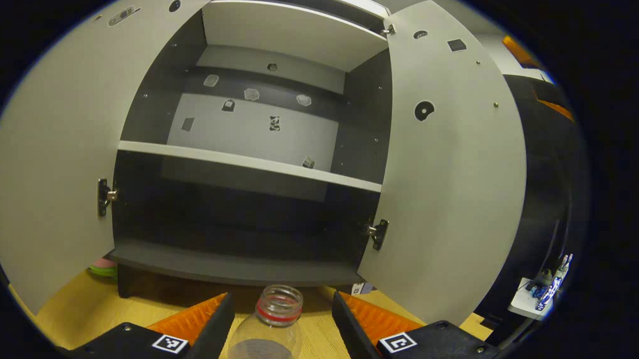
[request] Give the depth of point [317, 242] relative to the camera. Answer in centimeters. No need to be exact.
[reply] 49cm
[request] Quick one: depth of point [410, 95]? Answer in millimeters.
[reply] 337mm
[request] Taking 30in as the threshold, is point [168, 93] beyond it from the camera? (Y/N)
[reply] N
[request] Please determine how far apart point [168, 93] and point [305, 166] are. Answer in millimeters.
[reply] 453mm
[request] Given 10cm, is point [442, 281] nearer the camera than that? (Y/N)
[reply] N
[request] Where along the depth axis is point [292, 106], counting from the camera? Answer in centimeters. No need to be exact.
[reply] 57cm
